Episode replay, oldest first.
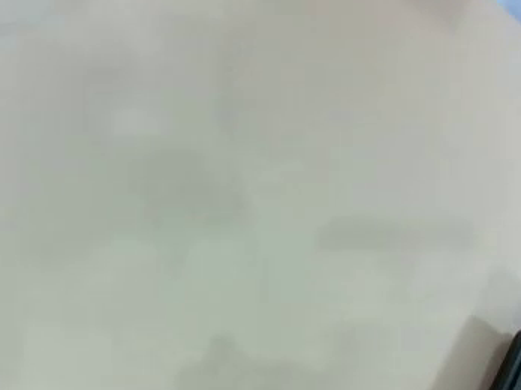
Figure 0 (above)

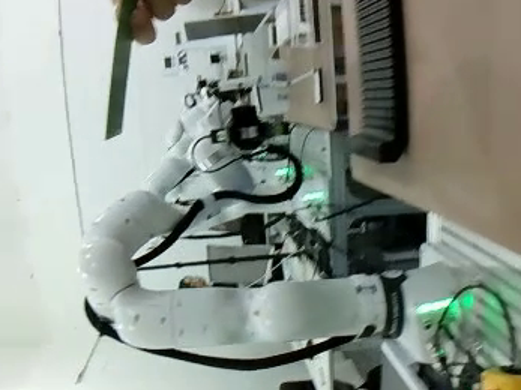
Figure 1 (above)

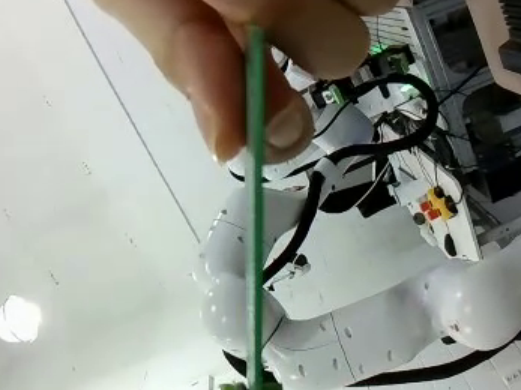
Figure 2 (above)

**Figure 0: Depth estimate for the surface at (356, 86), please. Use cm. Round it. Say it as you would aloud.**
Thirty-one centimetres.

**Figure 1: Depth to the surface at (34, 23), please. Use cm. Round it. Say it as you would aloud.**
Four hundred eighty-seven centimetres.

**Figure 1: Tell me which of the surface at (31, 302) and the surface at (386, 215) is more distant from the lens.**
The surface at (31, 302).

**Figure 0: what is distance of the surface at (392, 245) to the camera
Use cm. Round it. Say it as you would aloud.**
Twenty-nine centimetres.

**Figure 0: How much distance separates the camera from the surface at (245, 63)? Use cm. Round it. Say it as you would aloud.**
Thirty centimetres.

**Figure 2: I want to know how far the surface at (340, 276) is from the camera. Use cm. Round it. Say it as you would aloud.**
Four hundred eighty-seven centimetres.

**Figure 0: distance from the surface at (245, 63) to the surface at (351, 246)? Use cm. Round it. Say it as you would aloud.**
Twelve centimetres.

